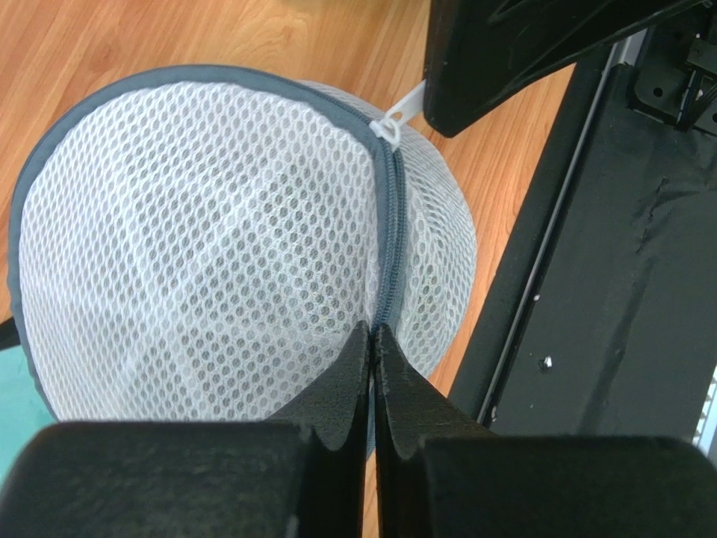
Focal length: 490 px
Where in the image do you see the laundry bag, and how far from the camera (in cm)?
228,225, 15.0 cm

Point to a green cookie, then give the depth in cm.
no green cookie in view

What's the distance to the spot at 139,316 from the camera position? Answer in cm.
15.6 cm

